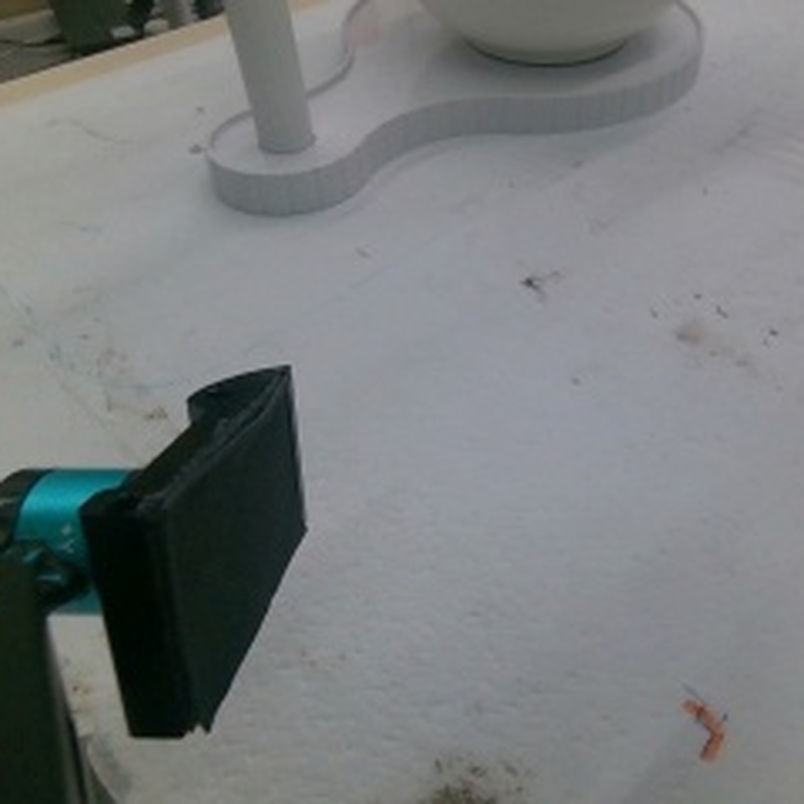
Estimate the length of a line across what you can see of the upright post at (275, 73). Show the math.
Actual size ~ 1.8 cm
Endpoints: (246, 80), (298, 69)
Size in pixels = sqrt((298 - 246)**2 + (80 - 69)**2) = 53 px
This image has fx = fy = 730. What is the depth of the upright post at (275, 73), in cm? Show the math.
Depth = focal length * actual size / size in pixels = 730 * 1.8 / 53 = 24.8 cm
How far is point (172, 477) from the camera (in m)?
0.075
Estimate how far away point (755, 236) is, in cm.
25.3
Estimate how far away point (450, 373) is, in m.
0.204
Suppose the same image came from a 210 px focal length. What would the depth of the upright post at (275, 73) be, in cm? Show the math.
Depth = focal length * actual size / size in pixels = 210 * 1.8 / 53 = 7.1 cm
